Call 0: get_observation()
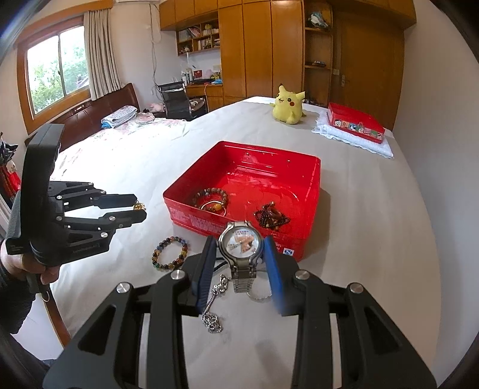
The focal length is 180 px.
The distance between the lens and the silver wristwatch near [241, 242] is 0.120 metres.
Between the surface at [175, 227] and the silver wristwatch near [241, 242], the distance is 0.244 metres.
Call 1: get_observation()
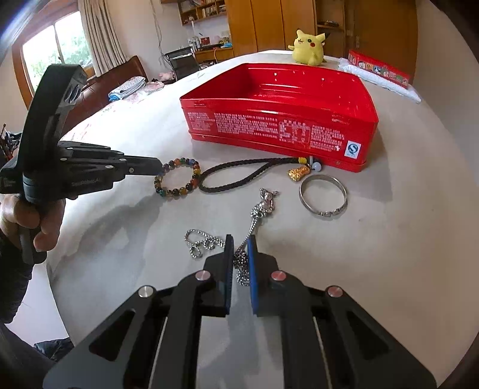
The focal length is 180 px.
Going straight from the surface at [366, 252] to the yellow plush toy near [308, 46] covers 0.714 metres.
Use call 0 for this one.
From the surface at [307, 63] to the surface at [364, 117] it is 1.539 metres.
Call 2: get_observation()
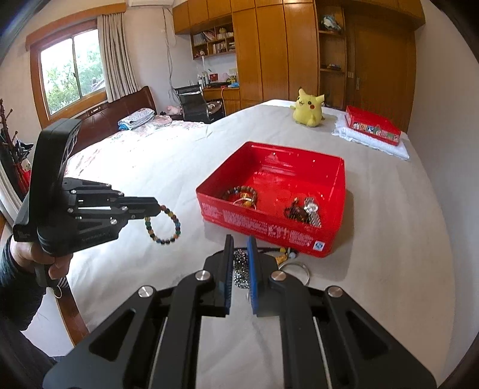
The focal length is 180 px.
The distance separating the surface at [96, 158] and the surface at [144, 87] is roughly 1.370 metres.
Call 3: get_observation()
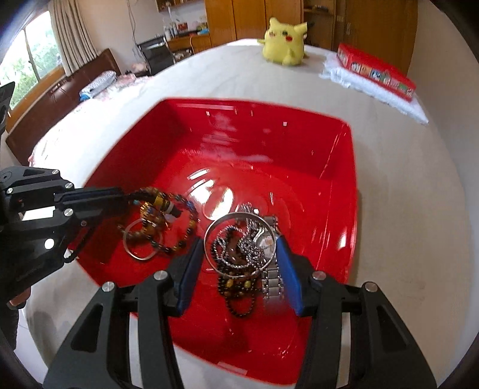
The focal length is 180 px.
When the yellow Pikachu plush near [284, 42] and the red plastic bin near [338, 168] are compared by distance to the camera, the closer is the red plastic bin.
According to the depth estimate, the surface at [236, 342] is 0.120 metres from the camera.
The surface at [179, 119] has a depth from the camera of 0.245 metres.
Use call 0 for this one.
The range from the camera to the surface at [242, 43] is 1.700 metres.
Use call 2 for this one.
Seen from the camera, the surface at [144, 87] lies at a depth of 2.133 metres.
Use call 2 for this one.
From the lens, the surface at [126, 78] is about 1.804 metres away.
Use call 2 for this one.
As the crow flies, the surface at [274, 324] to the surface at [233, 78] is 3.410 metres.
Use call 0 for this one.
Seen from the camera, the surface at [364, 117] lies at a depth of 0.665 metres.
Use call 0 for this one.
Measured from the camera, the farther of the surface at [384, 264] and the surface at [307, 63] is the surface at [307, 63].
